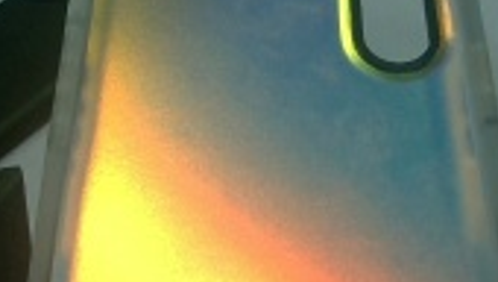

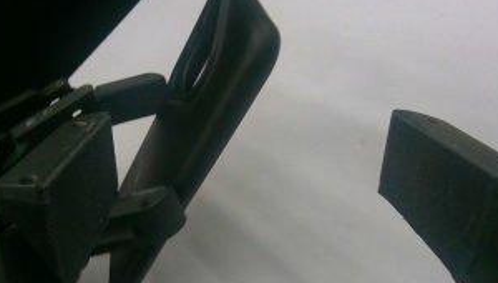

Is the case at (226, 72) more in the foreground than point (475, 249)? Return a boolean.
false
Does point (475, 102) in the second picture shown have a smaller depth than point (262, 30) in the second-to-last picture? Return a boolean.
false
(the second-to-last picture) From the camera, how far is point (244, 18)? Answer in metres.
0.104 m
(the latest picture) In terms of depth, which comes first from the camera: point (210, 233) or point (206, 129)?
point (206, 129)
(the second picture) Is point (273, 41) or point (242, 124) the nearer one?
point (273, 41)
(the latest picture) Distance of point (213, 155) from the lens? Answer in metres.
0.142 m
